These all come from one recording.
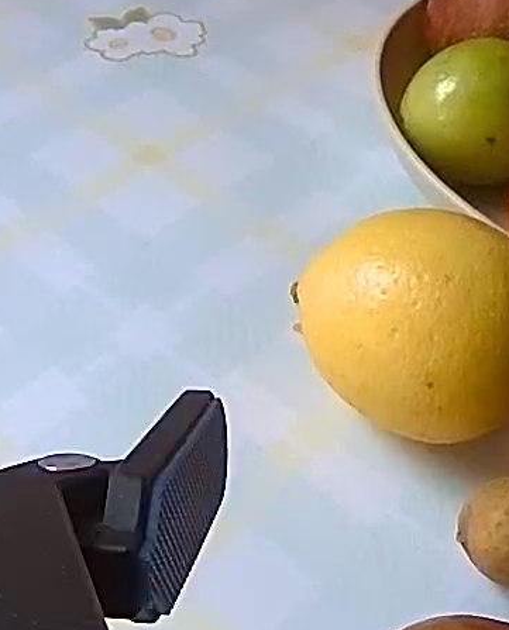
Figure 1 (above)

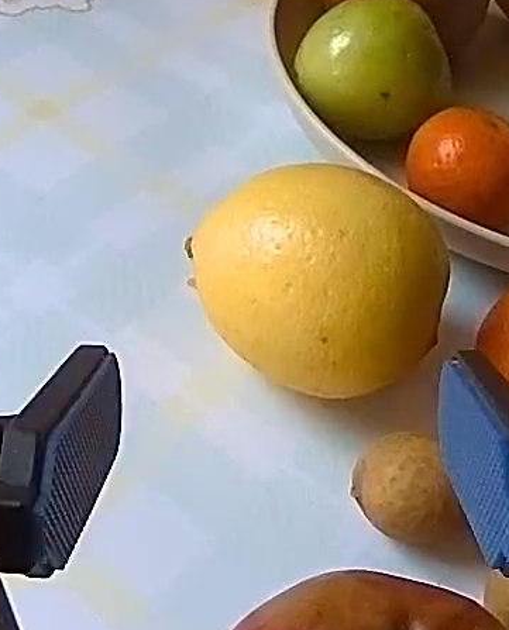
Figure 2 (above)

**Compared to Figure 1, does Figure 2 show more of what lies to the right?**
yes

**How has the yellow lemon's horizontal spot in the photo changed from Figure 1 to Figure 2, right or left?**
left

